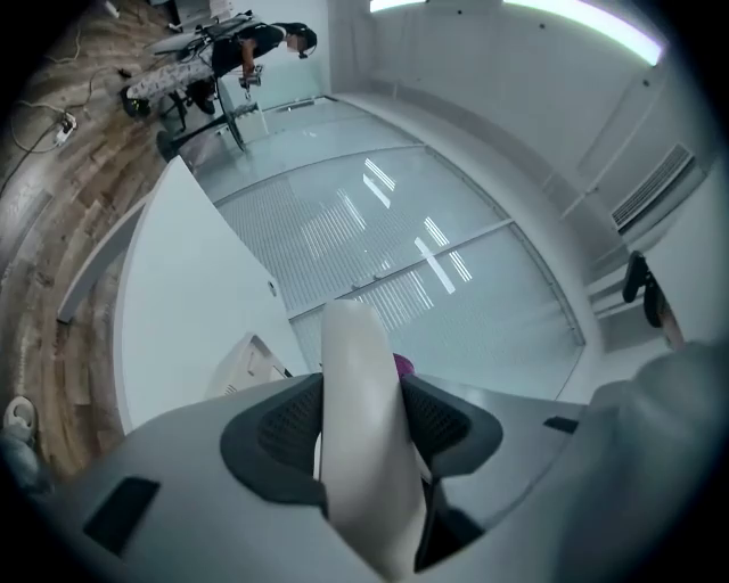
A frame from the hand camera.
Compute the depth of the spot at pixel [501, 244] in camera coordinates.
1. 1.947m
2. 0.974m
2.
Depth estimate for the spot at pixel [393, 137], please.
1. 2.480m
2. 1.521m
2.
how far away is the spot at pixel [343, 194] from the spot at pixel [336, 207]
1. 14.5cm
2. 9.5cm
1.
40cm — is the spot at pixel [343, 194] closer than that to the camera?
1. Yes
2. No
2.
